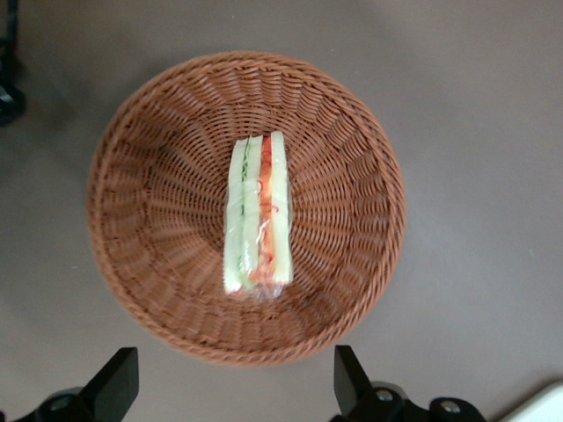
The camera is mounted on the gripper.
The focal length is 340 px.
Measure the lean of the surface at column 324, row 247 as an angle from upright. 86°
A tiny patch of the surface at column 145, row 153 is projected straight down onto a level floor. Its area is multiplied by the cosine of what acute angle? 50°
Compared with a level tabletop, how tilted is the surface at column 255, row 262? 12°
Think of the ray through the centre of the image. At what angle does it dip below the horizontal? 82°
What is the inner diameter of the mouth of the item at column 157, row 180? 26 centimetres
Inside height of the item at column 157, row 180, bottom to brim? 5 centimetres
